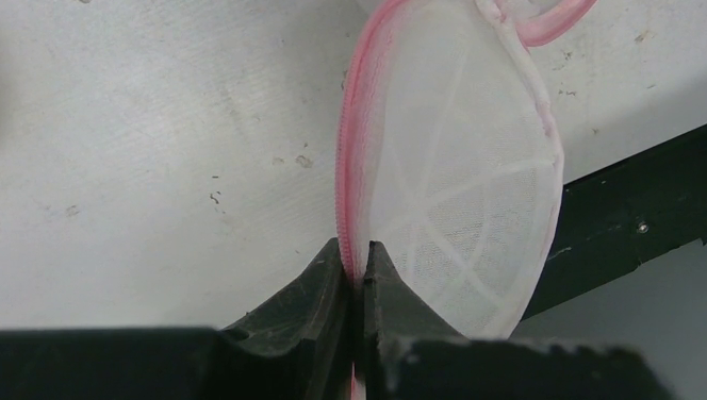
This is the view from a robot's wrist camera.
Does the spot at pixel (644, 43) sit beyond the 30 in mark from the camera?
No.
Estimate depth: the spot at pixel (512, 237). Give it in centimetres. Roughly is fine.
~20 cm.
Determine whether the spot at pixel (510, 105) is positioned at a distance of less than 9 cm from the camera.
No.
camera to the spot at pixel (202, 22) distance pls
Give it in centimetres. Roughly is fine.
~25 cm.
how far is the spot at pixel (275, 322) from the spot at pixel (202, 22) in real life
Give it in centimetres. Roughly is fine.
~21 cm.
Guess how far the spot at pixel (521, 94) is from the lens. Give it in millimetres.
~184 mm.
